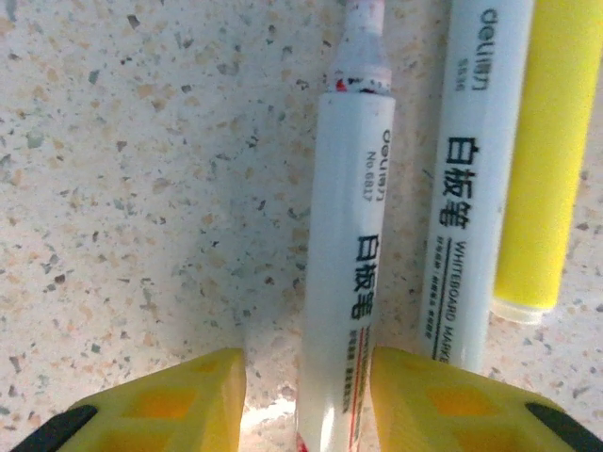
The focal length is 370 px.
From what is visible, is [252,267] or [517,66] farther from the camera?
[252,267]

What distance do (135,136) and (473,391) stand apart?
89 mm

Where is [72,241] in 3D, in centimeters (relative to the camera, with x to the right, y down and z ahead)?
(-5.6, 0.3, 8.9)

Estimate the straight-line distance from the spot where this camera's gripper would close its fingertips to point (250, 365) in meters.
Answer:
0.017

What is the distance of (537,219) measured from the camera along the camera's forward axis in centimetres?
7.6

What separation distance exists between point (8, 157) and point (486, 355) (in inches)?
5.09

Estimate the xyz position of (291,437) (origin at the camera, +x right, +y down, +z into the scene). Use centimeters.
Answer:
(-0.3, 5.9, 10.4)

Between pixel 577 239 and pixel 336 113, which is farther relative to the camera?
pixel 577 239

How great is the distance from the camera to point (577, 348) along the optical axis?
100 mm

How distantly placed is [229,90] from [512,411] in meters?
0.082

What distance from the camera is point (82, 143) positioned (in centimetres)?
8.4

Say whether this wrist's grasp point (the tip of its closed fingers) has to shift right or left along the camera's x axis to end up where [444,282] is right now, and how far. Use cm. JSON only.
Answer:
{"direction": "right", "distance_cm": 2.9}

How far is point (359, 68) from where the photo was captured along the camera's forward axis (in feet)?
0.229

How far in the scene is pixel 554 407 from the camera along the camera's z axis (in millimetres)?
62

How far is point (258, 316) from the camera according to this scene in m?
0.095

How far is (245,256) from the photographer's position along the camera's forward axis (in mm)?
91

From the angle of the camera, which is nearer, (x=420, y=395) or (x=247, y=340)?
(x=420, y=395)

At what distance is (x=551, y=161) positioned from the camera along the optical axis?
7.3 centimetres

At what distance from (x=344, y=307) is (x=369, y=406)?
41 millimetres

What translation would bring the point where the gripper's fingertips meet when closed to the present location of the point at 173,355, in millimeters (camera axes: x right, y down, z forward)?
(-36, -1, 4)

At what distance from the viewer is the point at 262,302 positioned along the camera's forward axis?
9.4 centimetres

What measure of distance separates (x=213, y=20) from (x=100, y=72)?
0.027m

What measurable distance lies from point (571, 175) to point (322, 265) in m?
0.053

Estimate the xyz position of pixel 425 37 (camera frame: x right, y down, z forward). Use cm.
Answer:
(2.7, -4.2, 8.0)
